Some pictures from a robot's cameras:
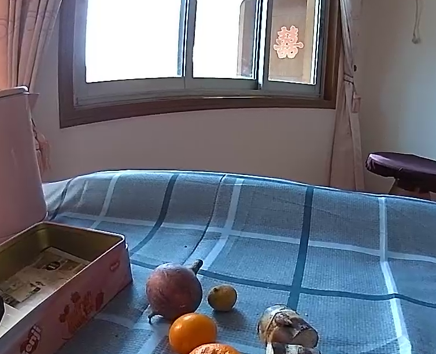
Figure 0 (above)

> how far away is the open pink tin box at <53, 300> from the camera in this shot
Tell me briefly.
0.258 m, roughly.
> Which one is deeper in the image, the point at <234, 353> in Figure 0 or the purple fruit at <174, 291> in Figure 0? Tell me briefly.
The purple fruit at <174, 291> in Figure 0 sits farther back.
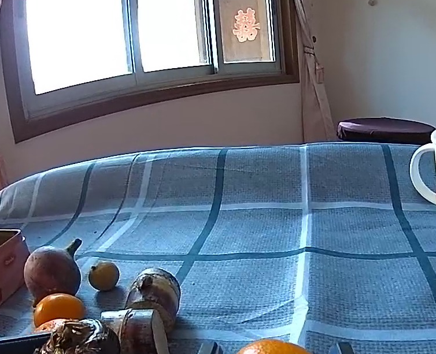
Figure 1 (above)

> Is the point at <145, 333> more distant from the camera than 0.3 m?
Nope.
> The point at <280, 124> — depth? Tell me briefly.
Looks like 2.270 m.
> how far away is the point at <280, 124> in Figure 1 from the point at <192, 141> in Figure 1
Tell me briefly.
It's about 0.736 m.
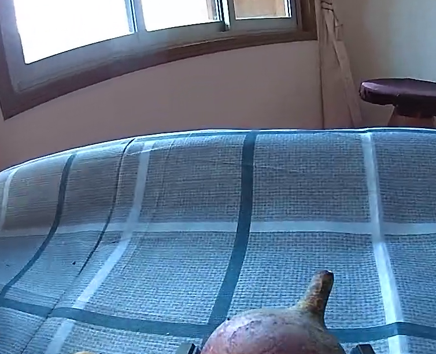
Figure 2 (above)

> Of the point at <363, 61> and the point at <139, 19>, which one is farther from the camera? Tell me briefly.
The point at <363, 61> is more distant.
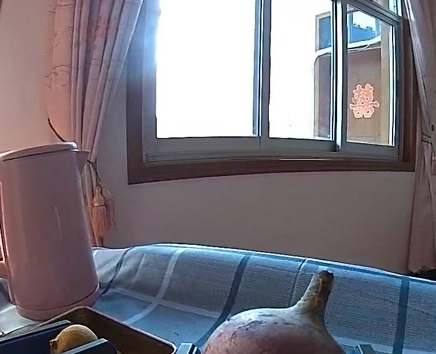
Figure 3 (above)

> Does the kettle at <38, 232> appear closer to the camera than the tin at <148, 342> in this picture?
Nope.
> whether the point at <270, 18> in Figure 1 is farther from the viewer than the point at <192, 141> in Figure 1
Yep.
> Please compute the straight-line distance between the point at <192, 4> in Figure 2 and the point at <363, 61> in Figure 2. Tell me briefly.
That's roughly 1.275 m.
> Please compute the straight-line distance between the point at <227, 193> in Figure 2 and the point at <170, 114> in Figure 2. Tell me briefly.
Best guess: 1.244 m.
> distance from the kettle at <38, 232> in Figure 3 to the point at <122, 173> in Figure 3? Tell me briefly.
0.796 m
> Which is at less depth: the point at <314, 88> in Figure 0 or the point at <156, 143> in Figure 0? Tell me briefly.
The point at <156, 143> in Figure 0 sits closer.
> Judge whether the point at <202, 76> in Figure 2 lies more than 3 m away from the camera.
Nope.
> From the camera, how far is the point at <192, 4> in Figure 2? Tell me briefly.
1.591 m, roughly.
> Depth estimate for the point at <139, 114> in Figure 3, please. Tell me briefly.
I'd say 1.232 m.
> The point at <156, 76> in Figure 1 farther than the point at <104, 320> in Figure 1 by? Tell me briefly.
1.471 m farther.
